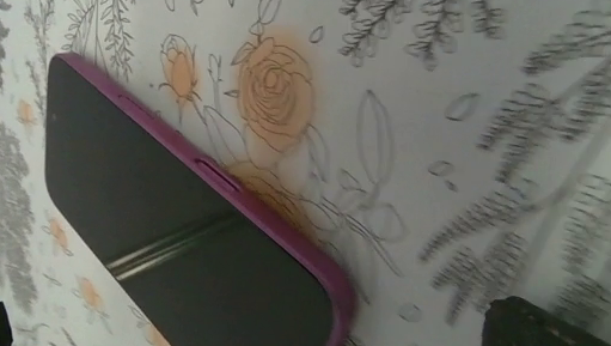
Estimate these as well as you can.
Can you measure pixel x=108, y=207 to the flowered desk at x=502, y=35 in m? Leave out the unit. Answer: 0.143
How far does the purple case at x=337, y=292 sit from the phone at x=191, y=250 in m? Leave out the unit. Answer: 0.051
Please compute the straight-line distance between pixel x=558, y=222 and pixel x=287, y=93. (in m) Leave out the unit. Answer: 0.064
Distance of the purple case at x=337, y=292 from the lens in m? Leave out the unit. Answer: 0.125
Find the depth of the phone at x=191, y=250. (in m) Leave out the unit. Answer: 0.155
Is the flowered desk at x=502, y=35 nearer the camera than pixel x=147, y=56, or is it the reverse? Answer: flowered desk at x=502, y=35
